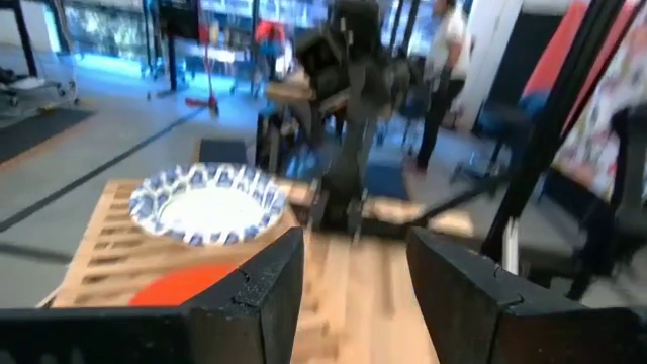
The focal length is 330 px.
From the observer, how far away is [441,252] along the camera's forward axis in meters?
0.084

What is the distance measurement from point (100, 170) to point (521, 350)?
2.820 m

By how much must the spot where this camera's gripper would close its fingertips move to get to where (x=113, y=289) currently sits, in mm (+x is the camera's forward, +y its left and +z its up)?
(208, 219, -84)

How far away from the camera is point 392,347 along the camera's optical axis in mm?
511

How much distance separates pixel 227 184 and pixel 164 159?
245.7 cm

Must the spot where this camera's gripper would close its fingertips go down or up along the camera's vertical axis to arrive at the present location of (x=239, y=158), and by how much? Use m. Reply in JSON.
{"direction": "up", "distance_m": 0.252}

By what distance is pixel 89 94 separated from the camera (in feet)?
12.235

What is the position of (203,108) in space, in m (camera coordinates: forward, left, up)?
(3.958, 1.491, 0.924)

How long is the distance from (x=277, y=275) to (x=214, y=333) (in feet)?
0.097

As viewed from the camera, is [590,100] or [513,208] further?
[590,100]

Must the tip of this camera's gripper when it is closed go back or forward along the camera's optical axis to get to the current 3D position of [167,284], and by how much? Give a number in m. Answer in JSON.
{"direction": "forward", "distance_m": 0.158}

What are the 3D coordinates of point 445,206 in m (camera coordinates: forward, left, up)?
(0.747, -0.271, -0.050)

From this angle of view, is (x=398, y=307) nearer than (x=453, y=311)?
No

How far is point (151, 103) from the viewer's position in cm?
380.7

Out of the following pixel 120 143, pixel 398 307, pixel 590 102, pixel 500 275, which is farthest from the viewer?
pixel 590 102

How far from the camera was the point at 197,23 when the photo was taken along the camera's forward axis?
395.8cm

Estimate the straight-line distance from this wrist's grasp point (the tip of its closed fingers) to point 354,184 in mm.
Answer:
596

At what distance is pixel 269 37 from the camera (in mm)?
4301

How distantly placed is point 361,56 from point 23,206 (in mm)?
2276

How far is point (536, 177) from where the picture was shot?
0.674 m

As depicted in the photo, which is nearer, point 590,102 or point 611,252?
point 611,252

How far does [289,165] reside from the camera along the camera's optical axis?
107.11 inches

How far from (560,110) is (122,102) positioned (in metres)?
4.195

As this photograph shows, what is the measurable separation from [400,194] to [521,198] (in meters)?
2.241

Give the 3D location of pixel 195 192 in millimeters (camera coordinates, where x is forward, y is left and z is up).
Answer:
(465, 187, -11)

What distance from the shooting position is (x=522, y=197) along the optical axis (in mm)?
700

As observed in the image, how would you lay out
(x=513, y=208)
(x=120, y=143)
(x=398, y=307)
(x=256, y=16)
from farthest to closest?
(x=256, y=16) > (x=120, y=143) > (x=513, y=208) > (x=398, y=307)
